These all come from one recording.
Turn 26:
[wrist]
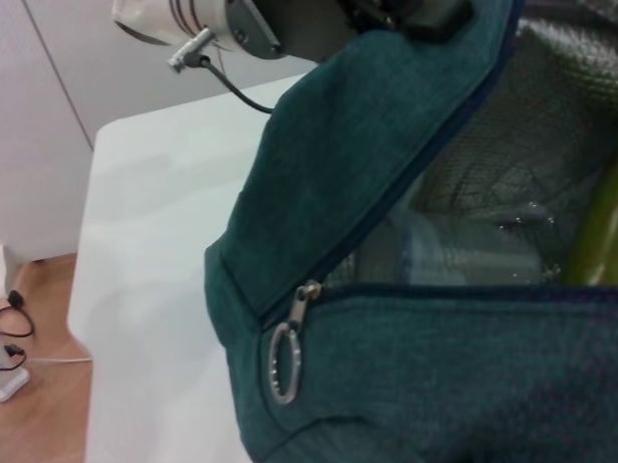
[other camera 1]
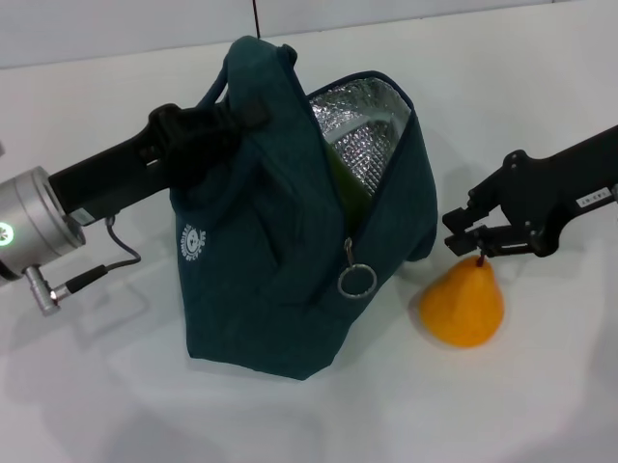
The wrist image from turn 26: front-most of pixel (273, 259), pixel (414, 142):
pixel (414, 142)
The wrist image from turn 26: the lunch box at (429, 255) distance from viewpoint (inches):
9
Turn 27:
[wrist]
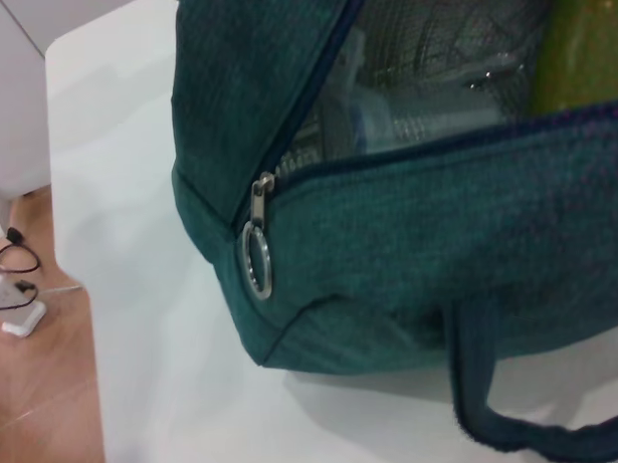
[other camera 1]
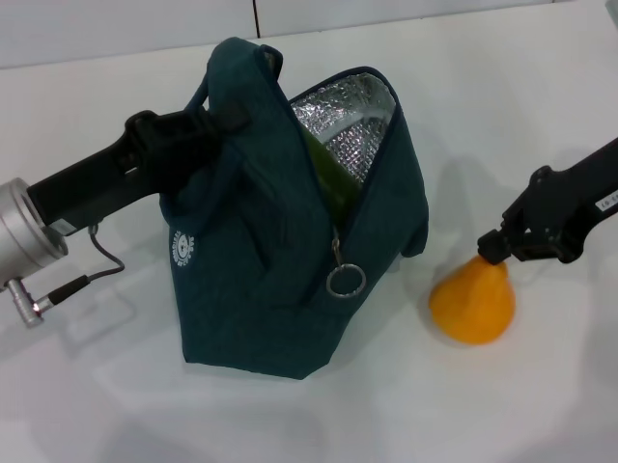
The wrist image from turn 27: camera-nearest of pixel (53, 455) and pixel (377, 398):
pixel (377, 398)
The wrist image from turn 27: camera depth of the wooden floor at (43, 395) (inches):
54
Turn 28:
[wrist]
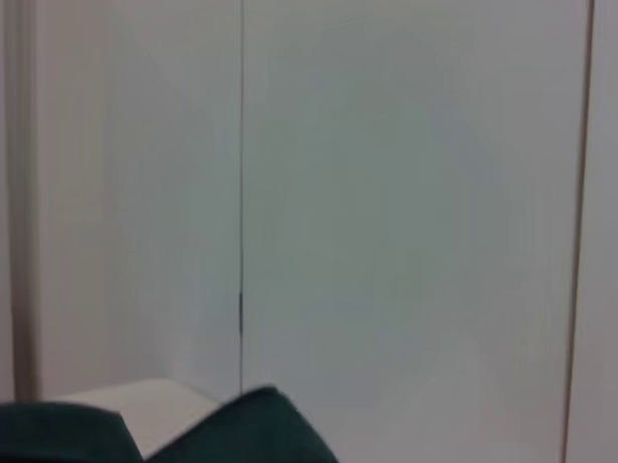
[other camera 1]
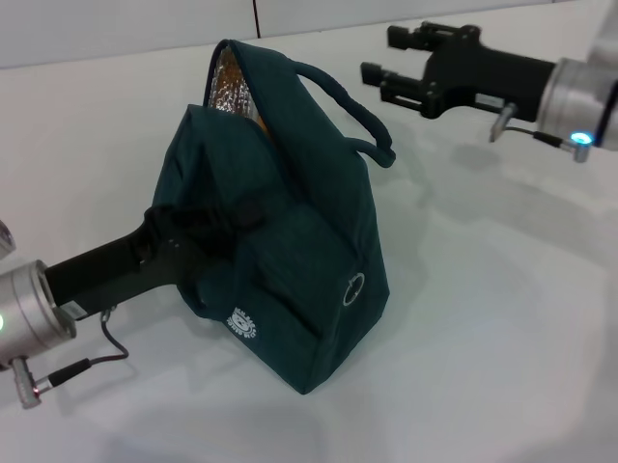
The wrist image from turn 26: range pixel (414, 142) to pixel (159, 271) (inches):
14
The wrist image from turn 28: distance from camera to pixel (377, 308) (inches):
20
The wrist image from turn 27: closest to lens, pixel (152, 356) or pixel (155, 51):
pixel (152, 356)
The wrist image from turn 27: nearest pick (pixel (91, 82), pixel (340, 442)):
pixel (340, 442)
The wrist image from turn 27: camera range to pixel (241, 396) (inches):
14
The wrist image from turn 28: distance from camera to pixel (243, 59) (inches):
25
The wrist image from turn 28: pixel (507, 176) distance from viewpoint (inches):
16
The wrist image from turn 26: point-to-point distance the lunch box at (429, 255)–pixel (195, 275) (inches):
12
